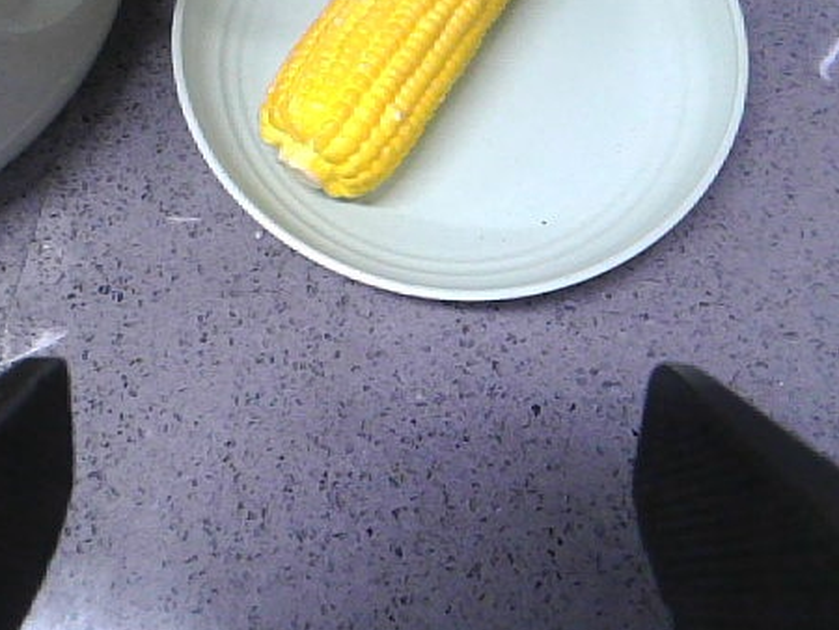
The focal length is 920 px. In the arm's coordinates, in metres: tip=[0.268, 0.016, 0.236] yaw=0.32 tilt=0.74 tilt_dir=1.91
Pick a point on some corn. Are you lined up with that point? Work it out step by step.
Corn: pixel (358, 88)
Spot straight below the gripper: (363, 504)
Error right in the picture ≈ -0.002 m
Error up in the picture ≈ 0.121 m
Picture right, in the arm's axes = (cos(yaw), sin(yaw)) = (cos(0.32), sin(0.32)) = (0.949, 0.315)
Picture up, in the arm's axes = (-sin(yaw), cos(yaw)) = (-0.315, 0.949)
Move = error right × picture right + error up × picture up = -0.002 × (0.949, 0.315) + 0.121 × (-0.315, 0.949) = (-0.040, 0.114) m
Goal = tip + move = (0.268, 0.016) + (-0.040, 0.114) = (0.228, 0.130) m
Length of the move = √((-0.040)² + 0.114²) = 0.121 m
Lined up (within 0.02 m)? 0.121 ≥ 0.02, so no
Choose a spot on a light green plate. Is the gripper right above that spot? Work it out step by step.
Light green plate: pixel (586, 129)
Spot straight below the gripper: (363, 504)
Error right in the picture ≈ 0.078 m
Error up in the picture ≈ 0.126 m
Picture right, in the arm's axes = (cos(yaw), sin(yaw)) = (cos(0.32), sin(0.32)) = (0.949, 0.315)
Picture up, in the arm's axes = (-sin(yaw), cos(yaw)) = (-0.315, 0.949)
Move = error right × picture right + error up × picture up = 0.078 × (0.949, 0.315) + 0.126 × (-0.315, 0.949) = (0.034, 0.144) m
Goal = tip + move = (0.268, 0.016) + (0.034, 0.144) = (0.302, 0.160) m
Length of the move = √(0.034² + 0.144²) = 0.148 m
Lined up (within 0.02 m)? 0.148 ≥ 0.02, so no
